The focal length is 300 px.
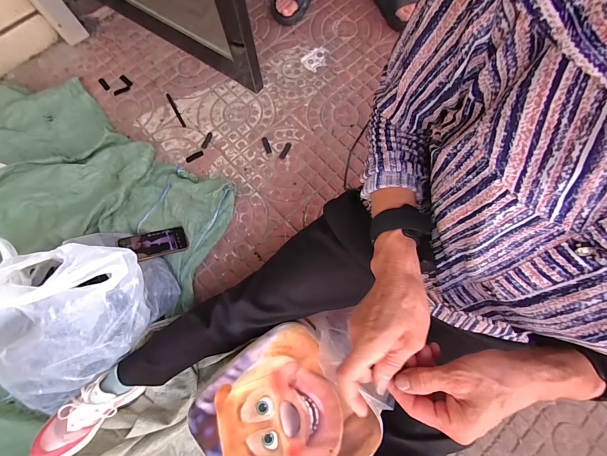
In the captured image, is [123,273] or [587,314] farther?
[123,273]

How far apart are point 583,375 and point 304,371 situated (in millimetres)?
385

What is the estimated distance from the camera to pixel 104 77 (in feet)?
3.29

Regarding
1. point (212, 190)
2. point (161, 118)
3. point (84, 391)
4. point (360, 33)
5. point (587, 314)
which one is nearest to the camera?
point (587, 314)

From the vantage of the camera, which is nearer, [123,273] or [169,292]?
[123,273]

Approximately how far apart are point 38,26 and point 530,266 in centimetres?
145.1

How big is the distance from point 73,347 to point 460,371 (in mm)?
691

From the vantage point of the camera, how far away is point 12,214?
2.709 feet

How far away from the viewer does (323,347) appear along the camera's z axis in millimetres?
489

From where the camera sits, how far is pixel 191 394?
2.331 ft

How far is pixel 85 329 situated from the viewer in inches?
23.68

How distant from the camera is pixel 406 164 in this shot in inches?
12.32

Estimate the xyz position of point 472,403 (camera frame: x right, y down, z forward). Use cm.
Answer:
(13.9, 14.4, 24.3)

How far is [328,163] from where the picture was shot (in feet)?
2.97

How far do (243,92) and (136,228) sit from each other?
548 millimetres

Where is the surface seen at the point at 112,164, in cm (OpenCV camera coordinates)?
(-57.5, -19.0, 89.0)

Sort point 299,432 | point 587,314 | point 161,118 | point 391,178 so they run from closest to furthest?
point 587,314
point 391,178
point 299,432
point 161,118

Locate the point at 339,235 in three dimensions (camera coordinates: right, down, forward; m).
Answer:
(0.061, 0.012, 0.492)

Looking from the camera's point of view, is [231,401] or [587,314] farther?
[231,401]

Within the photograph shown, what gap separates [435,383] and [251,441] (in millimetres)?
385

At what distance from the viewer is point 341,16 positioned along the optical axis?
1.09 m

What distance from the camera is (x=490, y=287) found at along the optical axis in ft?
0.89

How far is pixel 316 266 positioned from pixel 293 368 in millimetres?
191
